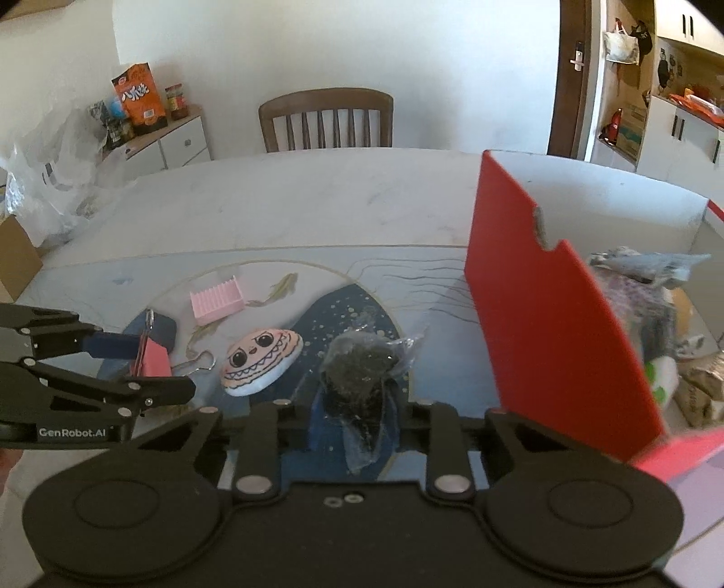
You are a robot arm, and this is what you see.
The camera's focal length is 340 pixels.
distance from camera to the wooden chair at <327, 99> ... 965 millimetres
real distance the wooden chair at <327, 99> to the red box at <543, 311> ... 1097 millimetres
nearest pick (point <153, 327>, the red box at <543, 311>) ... the red box at <543, 311>
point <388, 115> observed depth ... 965 millimetres
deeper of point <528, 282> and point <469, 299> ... point <469, 299>
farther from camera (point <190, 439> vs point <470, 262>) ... point <470, 262>
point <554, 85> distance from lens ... 842 millimetres
